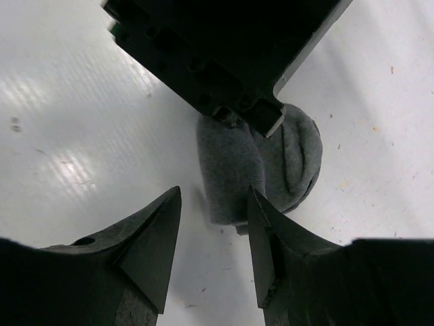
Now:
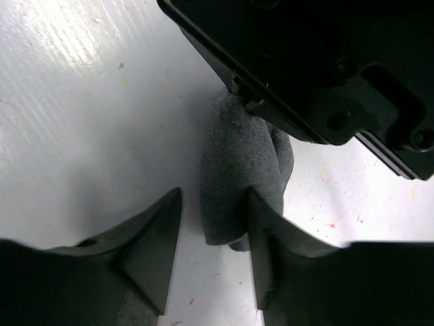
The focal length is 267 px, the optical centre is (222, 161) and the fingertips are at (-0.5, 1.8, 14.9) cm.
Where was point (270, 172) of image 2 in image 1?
[259, 169]
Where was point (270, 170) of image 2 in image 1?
[258, 167]
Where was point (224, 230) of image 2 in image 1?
[230, 221]
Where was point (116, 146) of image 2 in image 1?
[143, 154]
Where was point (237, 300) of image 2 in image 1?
[248, 295]
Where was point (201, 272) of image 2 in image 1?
[213, 264]
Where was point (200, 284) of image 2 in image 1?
[212, 275]
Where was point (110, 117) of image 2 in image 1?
[140, 132]
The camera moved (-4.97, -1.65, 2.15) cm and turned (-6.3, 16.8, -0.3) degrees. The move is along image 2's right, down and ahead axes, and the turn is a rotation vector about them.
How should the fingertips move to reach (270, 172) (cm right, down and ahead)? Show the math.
Match in image 1: (259, 169)
Lens distortion: small
With the camera's turn undone = (259, 169) rotated by (6.3, -16.8, 0.3) degrees = (180, 139)
Disparity in x = 180 - 270 = -90 px
Pixels from centre = 180 - 222 = -42 px
Depth = (focal length * move right - pixels from centre * move ahead) / disparity = (267 * (-4.97) - (-42) * 2.15) / (-90) = (-1326.99 - (-90.3)) / (-90) = -1236.69 / (-90) = 13.7 cm
Right of the camera = (x - centre x) * depth / focal length = (270 - 222) * 13.7 / 267 = 2.5 cm
Down from the camera = (y - centre y) * depth / focal length = (172 - 161) * 13.7 / 267 = 0.6 cm
Offset = (right, down, depth) - fingertips = (2.5, 0.6, 13.7) - (-0.5, 1.8, 14.9) = (3.0, -1.2, -1.2) cm
If I closed now, would that point be between the fingertips? maybe
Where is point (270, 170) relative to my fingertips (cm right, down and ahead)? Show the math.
Match in image 1: (258, 167)
Lens distortion: small
With the camera's turn undone = (258, 167) rotated by (6.3, -16.8, 0.3) degrees = (179, 137)
Disparity in x = 179 - 270 = -91 px
Pixels from centre = 179 - 222 = -43 px
Depth = (focal length * move right - pixels from centre * move ahead) / disparity = (267 * (-4.97) - (-43) * 2.15) / (-91) = (-1326.99 - (-92.45)) / (-91) = -1234.54 / (-91) = 13.6 cm
Right of the camera = (x - centre x) * depth / focal length = (270 - 222) * 13.6 / 267 = 2.4 cm
Down from the camera = (y - centre y) * depth / focal length = (170 - 161) * 13.6 / 267 = 0.5 cm
Offset = (right, down, depth) - fingertips = (2.4, 0.5, 13.6) - (-0.5, 1.8, 14.9) = (2.9, -1.3, -1.3) cm
If I closed now, would that point be between the fingertips? no
